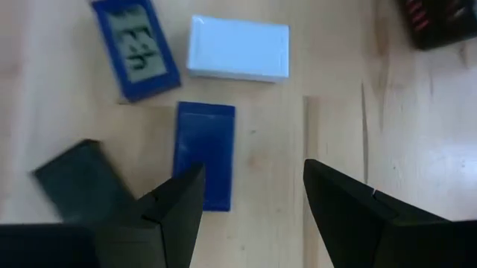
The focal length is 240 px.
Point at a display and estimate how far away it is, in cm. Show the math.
Pixel: (136, 46)
Edges: (109, 53), (162, 35)
Apparent size = √((162 - 109)² + (53 - 35)²) = 56 px
Real size ≈ 3.3 cm
Distance = focal length × real size / apparent size = 240 × 3.3 / 56 = 14.1 cm
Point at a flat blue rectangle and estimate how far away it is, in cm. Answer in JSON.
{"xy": [203, 155], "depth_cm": 13.8}
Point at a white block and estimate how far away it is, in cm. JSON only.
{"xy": [238, 48], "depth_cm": 14.8}
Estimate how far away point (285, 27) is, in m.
0.153
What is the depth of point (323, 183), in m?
0.087
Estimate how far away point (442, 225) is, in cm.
4.4
